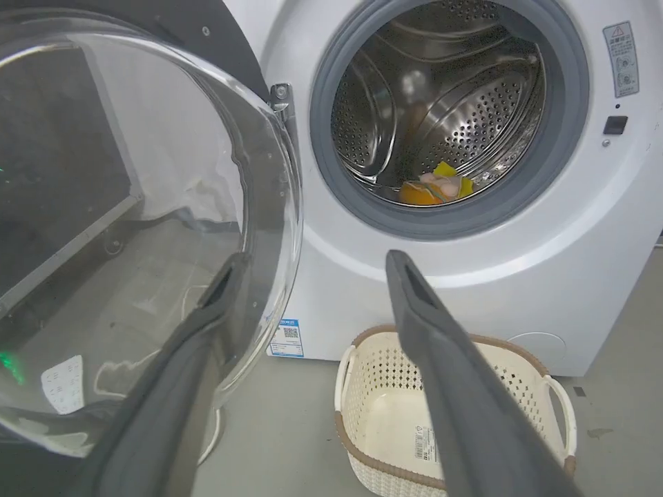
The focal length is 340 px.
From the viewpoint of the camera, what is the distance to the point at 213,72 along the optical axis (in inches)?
8.34

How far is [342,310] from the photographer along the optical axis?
1.982ft

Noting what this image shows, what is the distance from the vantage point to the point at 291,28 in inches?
15.34

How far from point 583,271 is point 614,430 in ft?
1.001

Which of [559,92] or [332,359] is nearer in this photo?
[559,92]

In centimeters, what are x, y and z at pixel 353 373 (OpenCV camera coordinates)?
(3.5, 20.5, 55.3)

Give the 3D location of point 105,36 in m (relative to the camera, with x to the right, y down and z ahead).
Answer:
(-0.133, -0.125, 0.186)

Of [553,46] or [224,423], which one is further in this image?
[224,423]

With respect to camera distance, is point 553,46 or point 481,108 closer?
point 553,46

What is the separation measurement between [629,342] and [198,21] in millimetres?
946

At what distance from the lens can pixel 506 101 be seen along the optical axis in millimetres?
686

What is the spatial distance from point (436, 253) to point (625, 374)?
0.485 meters

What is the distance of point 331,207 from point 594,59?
36.3 cm

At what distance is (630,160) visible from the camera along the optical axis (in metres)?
0.410

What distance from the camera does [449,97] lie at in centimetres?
74.0

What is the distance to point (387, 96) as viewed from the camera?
0.757 metres

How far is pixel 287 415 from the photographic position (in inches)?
24.70

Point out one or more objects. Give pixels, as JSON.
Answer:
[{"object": "door", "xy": [54, 228]}]
